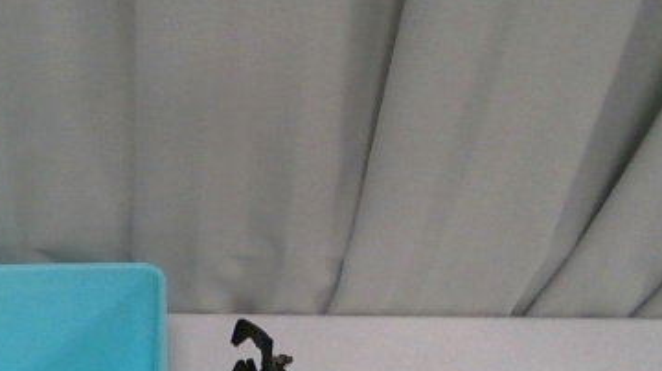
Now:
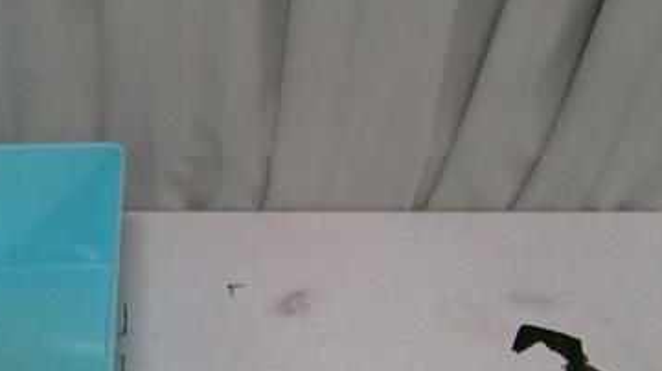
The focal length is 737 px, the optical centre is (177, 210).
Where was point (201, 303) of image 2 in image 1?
out of view
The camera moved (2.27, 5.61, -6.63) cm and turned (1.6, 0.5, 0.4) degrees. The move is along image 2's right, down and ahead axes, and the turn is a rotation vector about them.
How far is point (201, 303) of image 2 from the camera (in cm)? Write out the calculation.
Match in image 1: out of view, so can't triangulate
Estimated depth ≈ 52.7 cm
